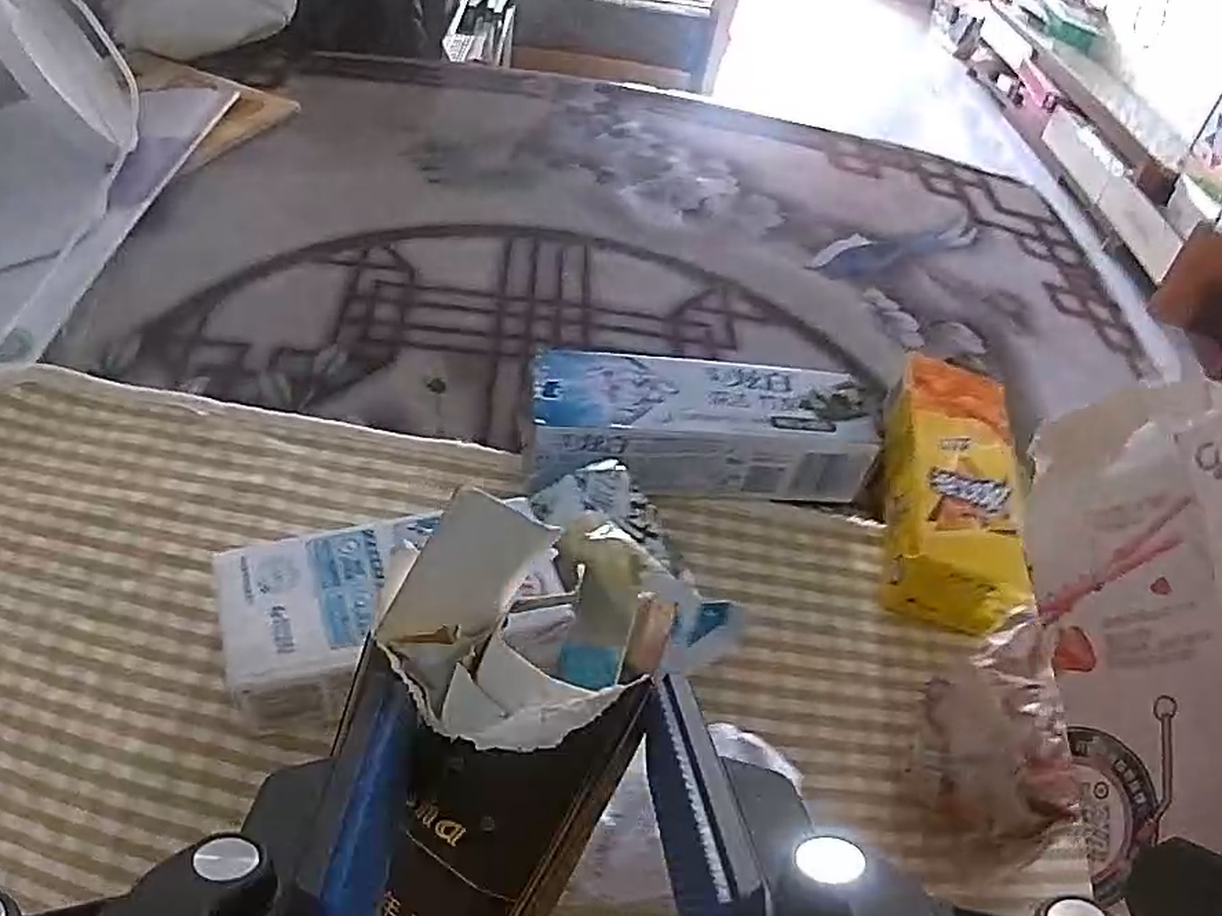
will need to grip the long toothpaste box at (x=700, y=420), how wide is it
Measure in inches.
About 2.3 in.
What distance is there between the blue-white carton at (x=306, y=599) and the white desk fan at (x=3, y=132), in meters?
About 0.354 m.
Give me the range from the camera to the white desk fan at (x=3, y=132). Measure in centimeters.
About 38.4 cm.
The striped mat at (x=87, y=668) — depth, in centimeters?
About 26.9 cm.
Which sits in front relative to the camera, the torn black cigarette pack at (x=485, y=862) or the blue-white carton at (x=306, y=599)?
The torn black cigarette pack.
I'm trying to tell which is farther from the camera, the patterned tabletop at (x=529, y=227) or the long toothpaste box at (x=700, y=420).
The patterned tabletop.
